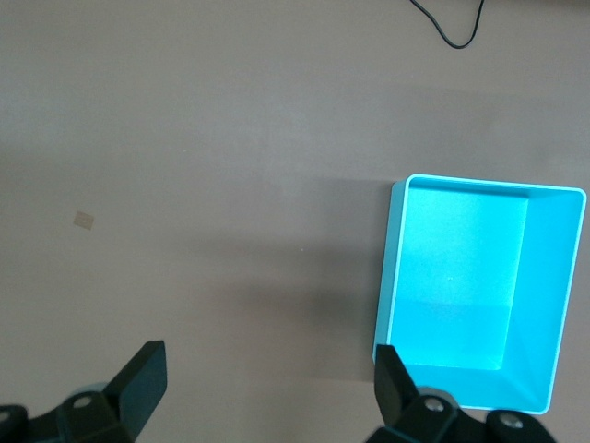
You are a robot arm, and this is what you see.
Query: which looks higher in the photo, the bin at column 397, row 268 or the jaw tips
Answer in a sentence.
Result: The bin at column 397, row 268 is higher in the photo.
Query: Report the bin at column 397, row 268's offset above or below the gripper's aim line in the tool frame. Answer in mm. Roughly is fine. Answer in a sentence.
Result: The up/down move of the end effector in its own frame that lines it up with the bin at column 397, row 268 is 39 millimetres down.
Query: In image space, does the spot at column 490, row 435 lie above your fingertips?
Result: No.
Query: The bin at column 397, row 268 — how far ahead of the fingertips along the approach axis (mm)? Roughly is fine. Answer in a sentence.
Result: Counting only the direction the gripper points, the bin at column 397, row 268 is ahead of the jaw tips by 318 millimetres.
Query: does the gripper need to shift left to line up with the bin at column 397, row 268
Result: No.
